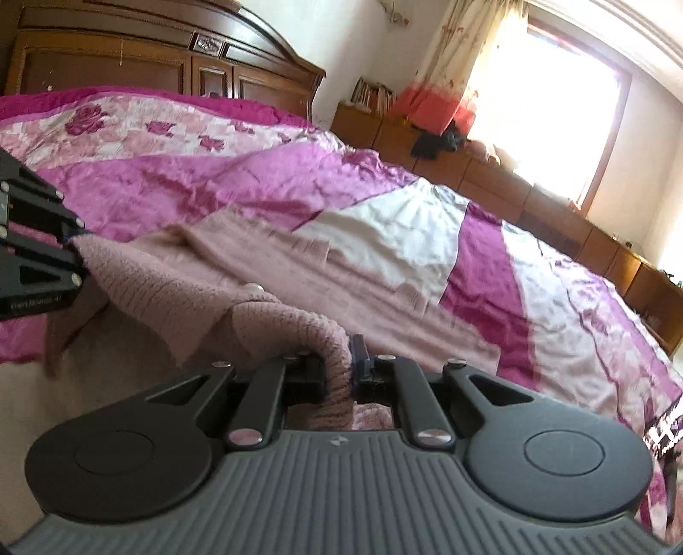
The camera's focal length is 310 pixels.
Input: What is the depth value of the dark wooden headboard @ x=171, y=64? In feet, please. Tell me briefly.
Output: Depth: 3.0 ft.
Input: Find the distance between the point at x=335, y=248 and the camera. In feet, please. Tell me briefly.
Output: The camera is 1.8 ft from the point at x=335, y=248.
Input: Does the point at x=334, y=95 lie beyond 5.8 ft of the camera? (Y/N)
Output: Y.
